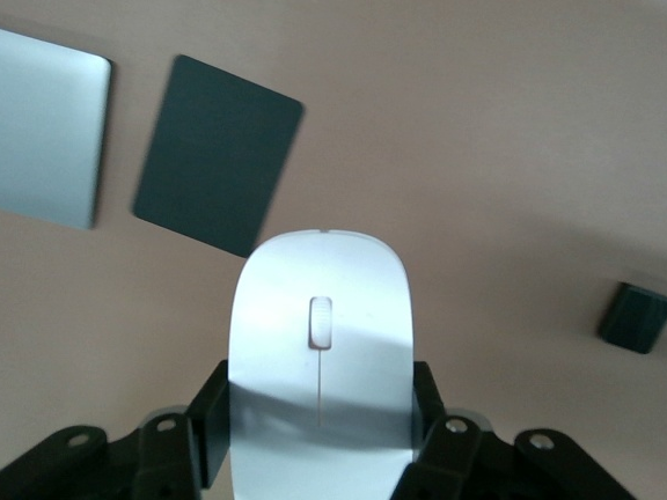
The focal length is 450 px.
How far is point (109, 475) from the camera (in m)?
0.102
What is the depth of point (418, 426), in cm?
13.1
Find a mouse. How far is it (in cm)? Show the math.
Location: (322, 338)
Endpoints: (229, 365), (412, 365)
Span in pixels = 412 − 229 = 183 px
Real span ≈ 5.6 cm
Depth = focal length × real span ÷ span in pixels = 450 × 5.6 ÷ 183 = 13.8 cm
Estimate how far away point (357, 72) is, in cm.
52.4
